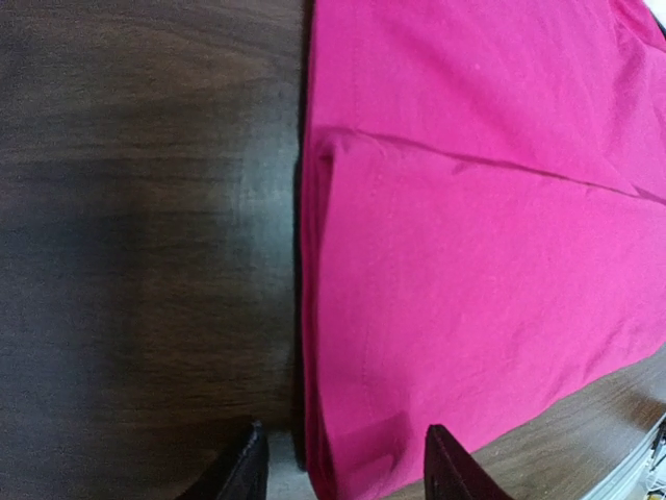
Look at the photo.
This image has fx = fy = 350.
**Estimate the distance from the camera to the spot at 199,184. A rough figure will do.**
3 inches.

**Estimate the distance from the camera to the spot at 187,293. A rough figure will do.**
3 inches.

**Estimate the distance from the camera to the spot at 289,163. A rough figure will do.**
4 inches.

**Estimate the distance from the camera to the spot at 80,284. A rough figure will do.**
3 inches.

**Estimate the distance from the camera to the spot at 622,97. A rough figure will do.**
6 inches.

**Estimate the distance from the camera to the spot at 108,111. A rough figure will do.**
3 inches.

**What's the distance to the spot at 216,392 from the camera position? A rough figure will do.**
3 inches.

